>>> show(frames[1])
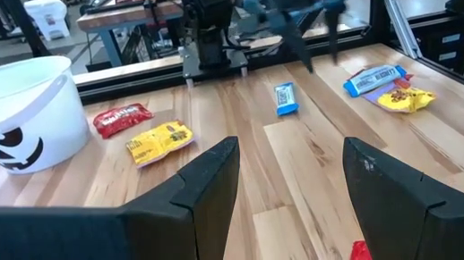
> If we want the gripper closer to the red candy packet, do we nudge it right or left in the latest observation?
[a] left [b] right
a
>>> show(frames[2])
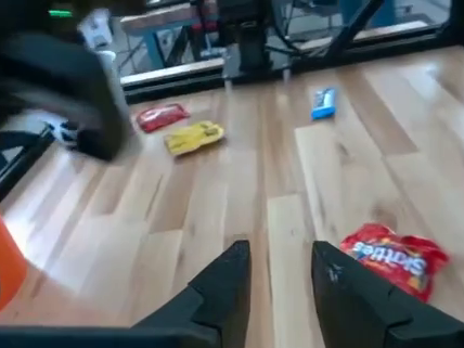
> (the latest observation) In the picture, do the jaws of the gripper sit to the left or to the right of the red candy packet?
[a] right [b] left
b
